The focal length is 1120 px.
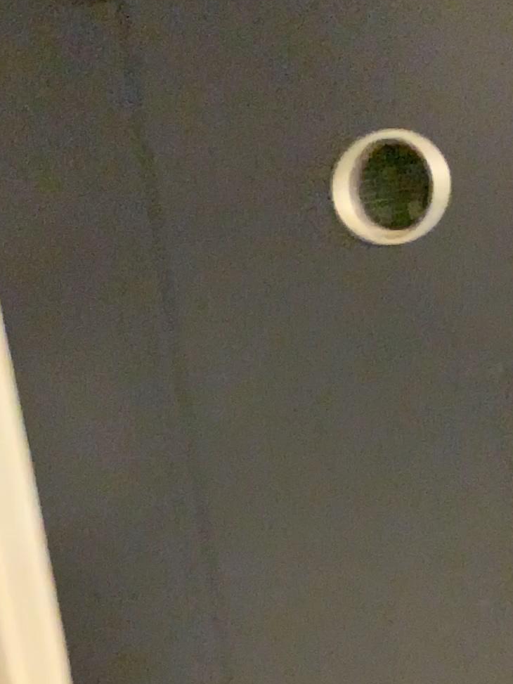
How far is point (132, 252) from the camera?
2159 millimetres

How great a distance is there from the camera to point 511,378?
6.45ft

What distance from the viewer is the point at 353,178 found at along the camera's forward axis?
2.01m

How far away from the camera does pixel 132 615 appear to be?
228 cm

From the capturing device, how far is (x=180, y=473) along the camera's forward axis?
7.20 ft

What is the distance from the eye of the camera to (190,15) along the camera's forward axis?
2049 mm

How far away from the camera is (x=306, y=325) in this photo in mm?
2072

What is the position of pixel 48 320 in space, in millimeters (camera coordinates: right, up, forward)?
(-404, 39, 2237)

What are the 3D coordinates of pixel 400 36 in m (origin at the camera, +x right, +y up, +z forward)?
(0.25, 0.51, 1.94)

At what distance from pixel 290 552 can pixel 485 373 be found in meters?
0.52

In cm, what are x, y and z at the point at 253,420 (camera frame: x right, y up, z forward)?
(-1, -15, 213)

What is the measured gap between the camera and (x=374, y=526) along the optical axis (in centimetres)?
209

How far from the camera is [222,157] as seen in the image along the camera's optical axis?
6.81 feet
